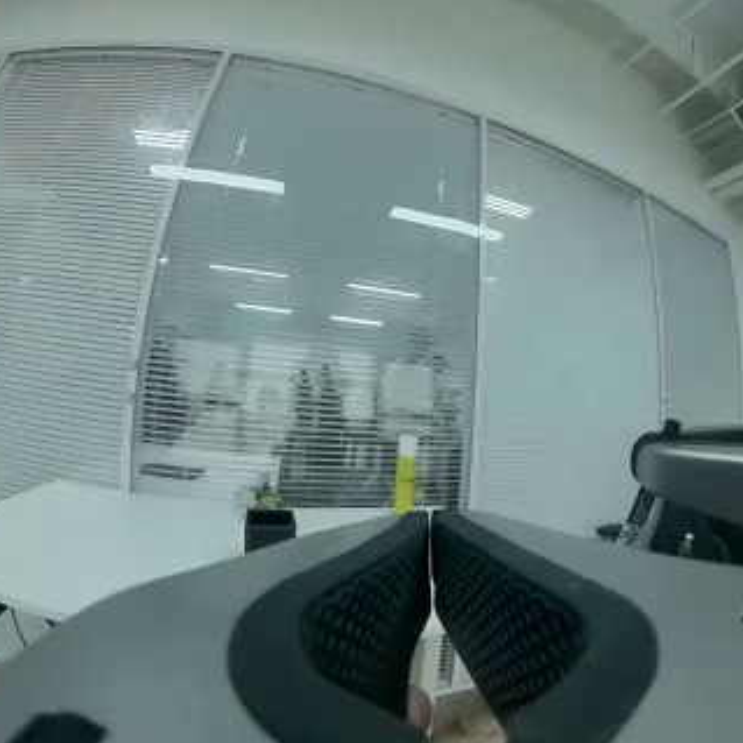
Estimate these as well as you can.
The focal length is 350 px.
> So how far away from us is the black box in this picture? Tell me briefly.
Close to 525 mm.
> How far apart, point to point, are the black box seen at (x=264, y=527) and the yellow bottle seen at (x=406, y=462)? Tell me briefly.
They're about 501 mm apart.
